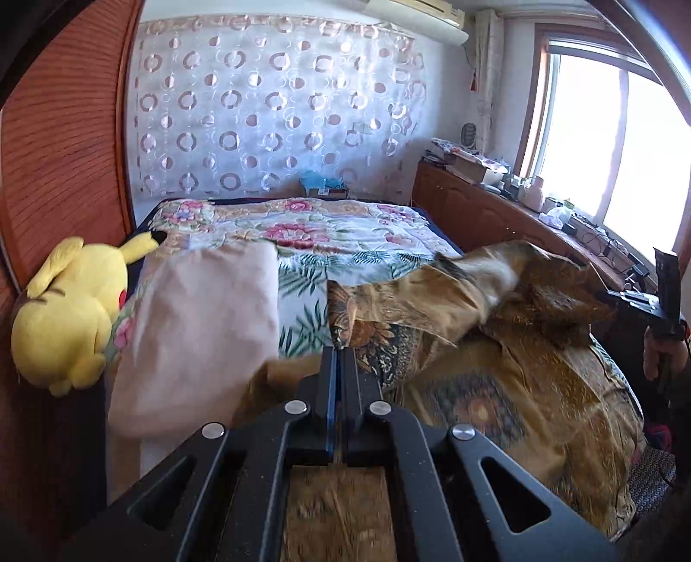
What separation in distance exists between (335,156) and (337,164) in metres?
0.066

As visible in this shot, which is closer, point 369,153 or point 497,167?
point 497,167

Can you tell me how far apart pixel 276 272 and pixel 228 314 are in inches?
3.66

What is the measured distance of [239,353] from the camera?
0.664 feet

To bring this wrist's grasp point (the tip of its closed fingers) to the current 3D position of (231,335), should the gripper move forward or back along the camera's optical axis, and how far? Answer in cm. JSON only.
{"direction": "forward", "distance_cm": 8.3}

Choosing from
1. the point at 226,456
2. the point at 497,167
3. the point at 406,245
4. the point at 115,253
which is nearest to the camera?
the point at 226,456

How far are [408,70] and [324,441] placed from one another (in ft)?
7.673

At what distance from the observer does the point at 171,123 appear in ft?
4.234

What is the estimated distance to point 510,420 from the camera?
8.05 inches

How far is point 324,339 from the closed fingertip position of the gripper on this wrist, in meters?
0.137

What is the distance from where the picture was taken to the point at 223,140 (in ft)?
4.951

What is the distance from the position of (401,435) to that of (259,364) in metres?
0.160

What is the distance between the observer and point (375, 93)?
1.584 meters

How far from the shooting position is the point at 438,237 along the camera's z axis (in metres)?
1.286

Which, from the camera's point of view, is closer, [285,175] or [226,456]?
[226,456]

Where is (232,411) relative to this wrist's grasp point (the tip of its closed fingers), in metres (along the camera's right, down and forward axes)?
(-0.075, 0.051, 0.036)

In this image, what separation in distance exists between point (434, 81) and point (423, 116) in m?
0.367

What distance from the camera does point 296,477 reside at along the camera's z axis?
152 millimetres

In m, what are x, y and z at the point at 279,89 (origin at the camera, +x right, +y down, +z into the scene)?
(-0.407, -1.382, 1.410)

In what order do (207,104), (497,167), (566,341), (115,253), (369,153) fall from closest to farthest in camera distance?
1. (566,341)
2. (115,253)
3. (207,104)
4. (497,167)
5. (369,153)

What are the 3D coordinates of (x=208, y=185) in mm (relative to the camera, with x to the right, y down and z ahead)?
(-944, -772, 1665)

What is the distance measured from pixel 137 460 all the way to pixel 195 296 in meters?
0.164

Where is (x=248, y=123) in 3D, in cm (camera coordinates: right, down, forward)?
(-61.5, -115.1, 149.8)

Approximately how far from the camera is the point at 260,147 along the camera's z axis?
1633 mm

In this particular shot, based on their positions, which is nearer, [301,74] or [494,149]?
[301,74]

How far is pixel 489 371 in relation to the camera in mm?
255

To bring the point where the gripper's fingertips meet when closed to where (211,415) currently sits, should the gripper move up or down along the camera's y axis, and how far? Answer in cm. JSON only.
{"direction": "down", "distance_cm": 5.3}
